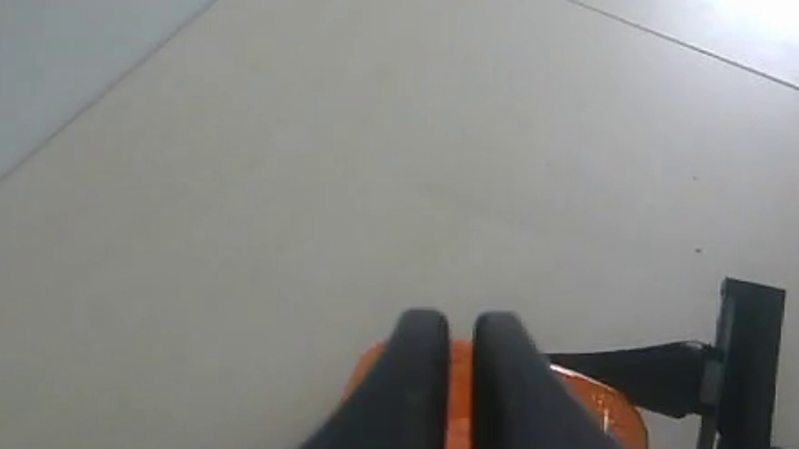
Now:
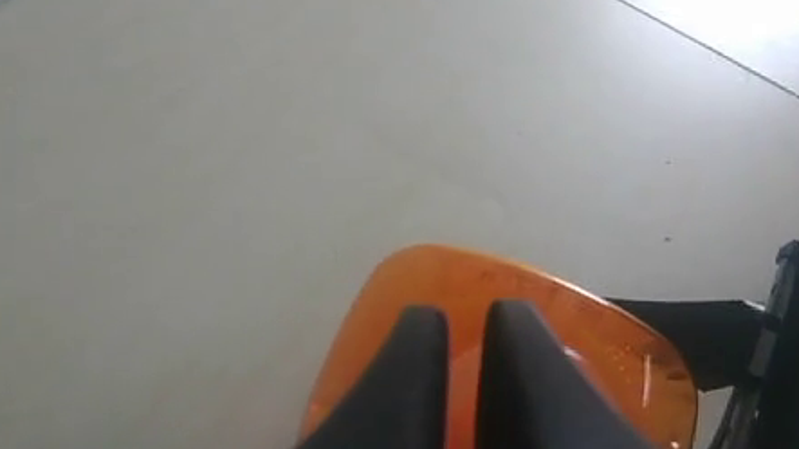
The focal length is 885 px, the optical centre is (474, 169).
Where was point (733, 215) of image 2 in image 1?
[761, 221]
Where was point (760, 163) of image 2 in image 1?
[787, 168]
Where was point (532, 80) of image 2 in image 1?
[563, 116]
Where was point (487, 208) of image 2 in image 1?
[526, 239]
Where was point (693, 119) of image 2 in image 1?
[719, 134]
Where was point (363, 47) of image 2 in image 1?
[406, 106]
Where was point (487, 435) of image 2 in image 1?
on the gripper
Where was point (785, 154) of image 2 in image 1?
out of view
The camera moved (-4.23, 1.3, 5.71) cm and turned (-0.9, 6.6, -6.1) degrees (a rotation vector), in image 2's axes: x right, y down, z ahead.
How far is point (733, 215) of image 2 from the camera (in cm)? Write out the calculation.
Same point in image 1: (761, 221)
Lens distortion: small
Without the rotation = (761, 221) rotated by (0.9, -6.6, 6.1) degrees = (646, 230)
Disparity in x = 646 - 733 = -87 px
Pixels from centre = 646 - 474 = 172 px
Depth = (focal length · move right - pixels from centre · move ahead) / disparity = (885 · (-4.23) - 172 · 5.71) / (-87) = (-3743.55 - 982.12) / (-87) = -4725.67 / (-87) = 54.3 cm
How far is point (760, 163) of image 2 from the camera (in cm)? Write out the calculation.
Same point in image 1: (787, 168)
Lens distortion: small
Without the rotation = (787, 168) rotated by (0.9, -6.6, 6.1) degrees = (676, 181)
Disparity in x = 676 - 760 = -84 px
Pixels from centre = 676 - 474 = 202 px
Depth = (focal length · move right - pixels from centre · move ahead) / disparity = (885 · (-4.23) - 202 · 5.71) / (-84) = (-3743.55 - 1153.42) / (-84) = -4896.97 / (-84) = 58.3 cm
